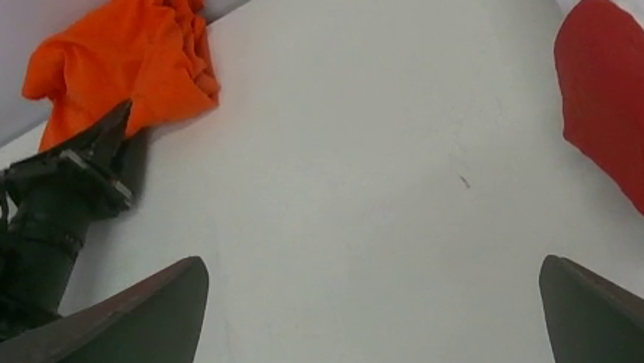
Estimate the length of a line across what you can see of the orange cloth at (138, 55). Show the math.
Actual span ~ 18.5 cm
Edges: (23, 91), (206, 35)
Span in the image = sqrt((206 - 23)**2 + (91 - 35)**2) = 191 px
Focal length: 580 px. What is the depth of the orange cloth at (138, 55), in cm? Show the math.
Depth = focal length * actual span / span in the image = 580 * 18.5 / 191 = 56.2 cm
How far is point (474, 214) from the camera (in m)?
0.402
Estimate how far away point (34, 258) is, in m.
0.439
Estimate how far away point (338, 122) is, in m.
0.481
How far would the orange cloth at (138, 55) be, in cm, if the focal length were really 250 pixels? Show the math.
Depth = focal length * actual span / span in the image = 250 * 18.5 / 191 = 24.2 cm
